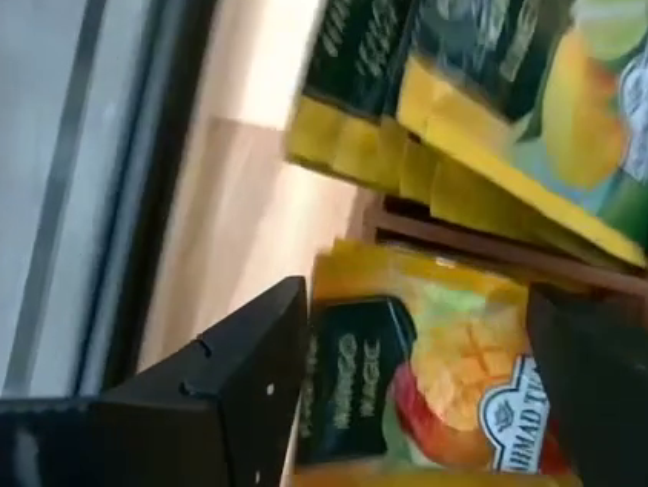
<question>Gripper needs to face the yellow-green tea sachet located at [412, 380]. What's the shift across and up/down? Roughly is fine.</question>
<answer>3 millimeters to the left and 13 millimeters down, then it's aligned.</answer>
